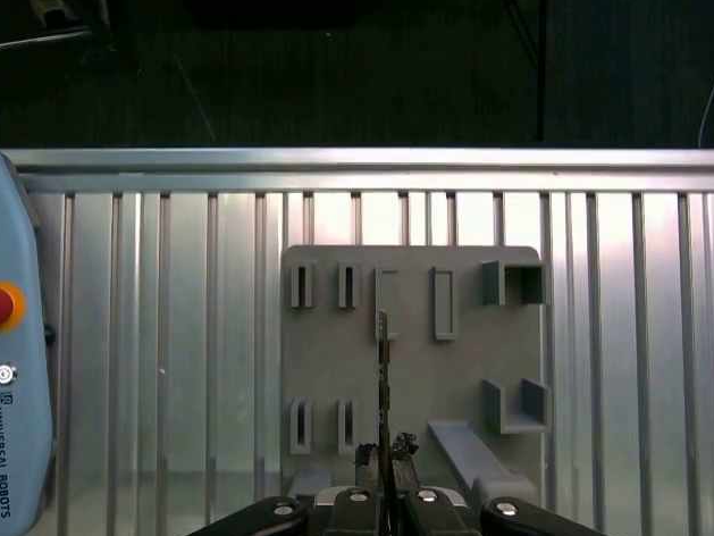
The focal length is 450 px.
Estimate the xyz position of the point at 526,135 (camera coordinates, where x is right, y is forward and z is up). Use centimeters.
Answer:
(45.2, 120.6, 35.4)

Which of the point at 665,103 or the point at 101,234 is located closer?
the point at 101,234

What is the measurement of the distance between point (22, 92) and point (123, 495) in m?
1.263

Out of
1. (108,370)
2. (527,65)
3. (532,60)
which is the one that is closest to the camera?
(108,370)

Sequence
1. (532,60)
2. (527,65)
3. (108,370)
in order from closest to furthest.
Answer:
1. (108,370)
2. (532,60)
3. (527,65)

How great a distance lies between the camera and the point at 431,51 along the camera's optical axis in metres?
1.220

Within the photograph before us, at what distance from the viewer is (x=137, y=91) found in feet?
3.912

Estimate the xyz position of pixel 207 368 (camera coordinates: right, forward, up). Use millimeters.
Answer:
(-122, 362, -82)

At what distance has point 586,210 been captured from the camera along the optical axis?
380 millimetres

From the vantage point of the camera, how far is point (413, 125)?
1202mm

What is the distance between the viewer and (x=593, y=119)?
1219 millimetres

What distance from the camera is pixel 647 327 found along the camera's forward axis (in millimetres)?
373

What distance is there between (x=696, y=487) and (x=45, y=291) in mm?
557

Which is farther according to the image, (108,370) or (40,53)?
(40,53)

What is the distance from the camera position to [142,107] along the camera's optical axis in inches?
46.86

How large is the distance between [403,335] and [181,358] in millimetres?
181

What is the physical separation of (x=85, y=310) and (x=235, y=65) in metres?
1.026

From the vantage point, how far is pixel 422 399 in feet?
1.178

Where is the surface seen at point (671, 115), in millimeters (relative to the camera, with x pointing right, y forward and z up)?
(860, 1229, 417)

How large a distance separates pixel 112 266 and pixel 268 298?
0.132 meters

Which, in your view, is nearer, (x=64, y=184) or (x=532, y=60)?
(x=64, y=184)

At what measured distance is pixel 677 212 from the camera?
381mm

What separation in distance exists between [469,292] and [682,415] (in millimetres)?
207
